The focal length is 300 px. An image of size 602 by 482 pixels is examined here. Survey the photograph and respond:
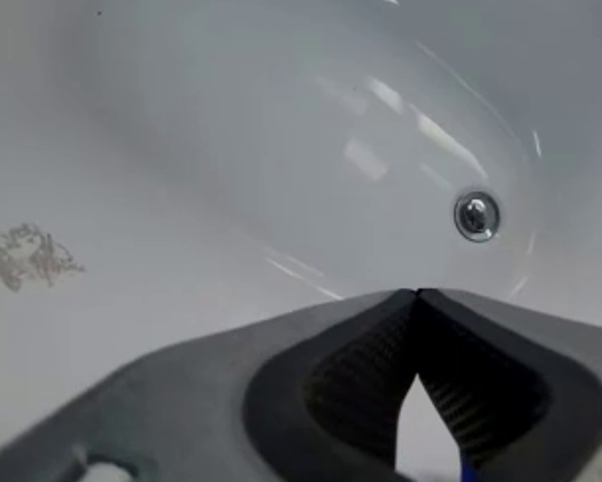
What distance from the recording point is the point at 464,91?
321 millimetres

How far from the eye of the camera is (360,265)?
1.177ft

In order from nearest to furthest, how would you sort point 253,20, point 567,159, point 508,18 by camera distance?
point 508,18 < point 567,159 < point 253,20

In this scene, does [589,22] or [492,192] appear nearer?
[589,22]

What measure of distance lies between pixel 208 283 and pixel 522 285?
38.8cm

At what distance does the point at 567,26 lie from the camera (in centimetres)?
18.4

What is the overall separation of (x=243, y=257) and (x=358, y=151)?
0.182m

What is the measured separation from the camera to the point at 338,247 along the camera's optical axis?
1.179 ft

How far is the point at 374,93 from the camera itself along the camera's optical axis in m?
0.339

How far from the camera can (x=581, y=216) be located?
27.1 cm

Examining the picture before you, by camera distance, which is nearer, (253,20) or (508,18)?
(508,18)

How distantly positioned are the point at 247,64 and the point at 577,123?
44.2 centimetres

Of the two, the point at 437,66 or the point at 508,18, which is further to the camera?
the point at 437,66

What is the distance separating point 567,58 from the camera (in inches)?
8.20

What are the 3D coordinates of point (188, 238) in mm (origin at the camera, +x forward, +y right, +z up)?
(362, -128, 0)

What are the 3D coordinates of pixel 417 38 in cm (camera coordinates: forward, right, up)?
(31.5, 14.1, 26.9)

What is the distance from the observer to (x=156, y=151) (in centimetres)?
36.3

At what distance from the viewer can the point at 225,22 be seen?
13.67 inches

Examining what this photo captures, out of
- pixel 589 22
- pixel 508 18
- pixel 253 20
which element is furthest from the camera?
pixel 253 20

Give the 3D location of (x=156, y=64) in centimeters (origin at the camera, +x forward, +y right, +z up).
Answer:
(35.8, -20.5, 21.1)

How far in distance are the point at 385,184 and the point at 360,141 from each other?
63mm

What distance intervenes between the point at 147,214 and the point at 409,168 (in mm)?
315

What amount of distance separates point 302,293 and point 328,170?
14.5 cm
